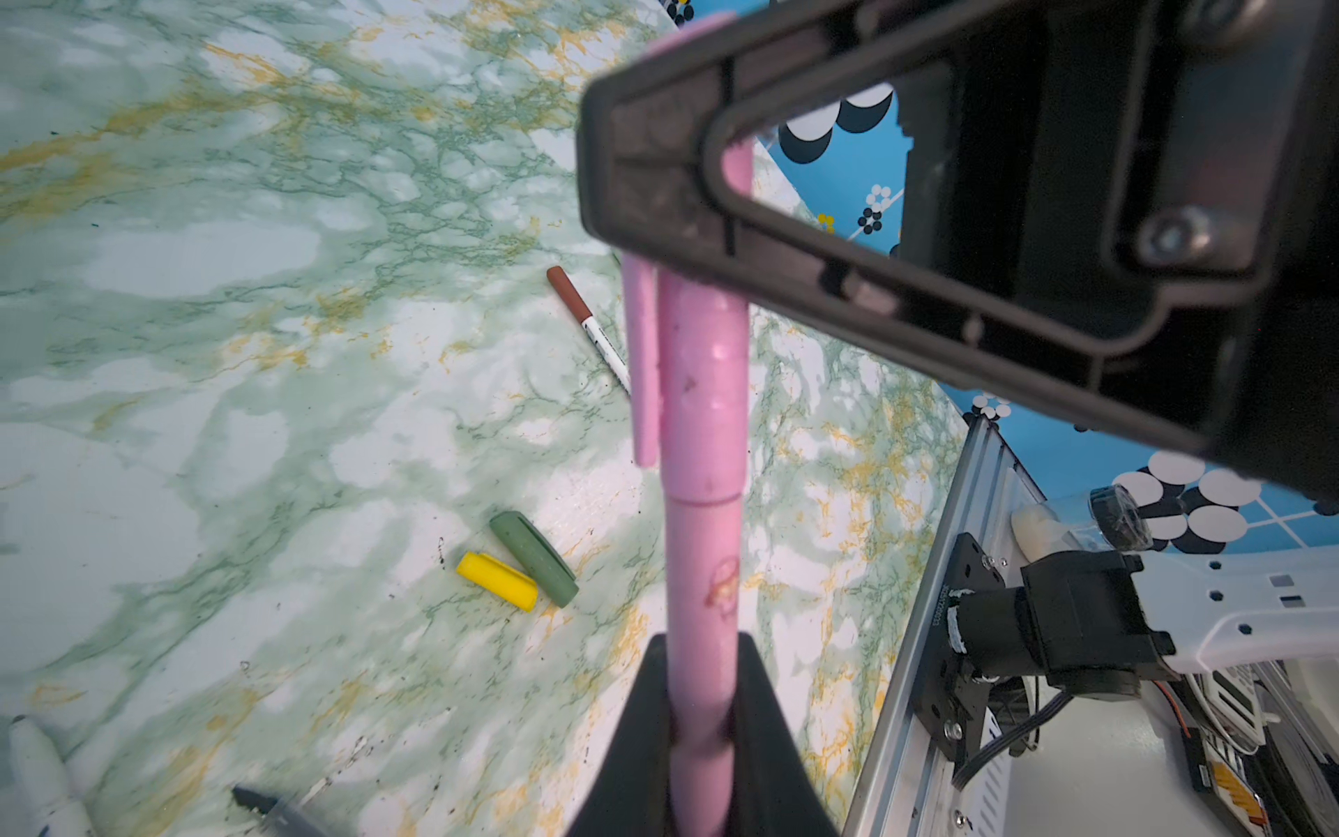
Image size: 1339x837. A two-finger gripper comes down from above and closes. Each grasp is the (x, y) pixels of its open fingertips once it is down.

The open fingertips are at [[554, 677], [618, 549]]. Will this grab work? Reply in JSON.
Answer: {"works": false, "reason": "misses"}

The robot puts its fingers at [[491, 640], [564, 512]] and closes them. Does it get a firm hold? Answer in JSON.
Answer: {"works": true}

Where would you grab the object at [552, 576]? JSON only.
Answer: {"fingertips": [[462, 527], [575, 617]]}

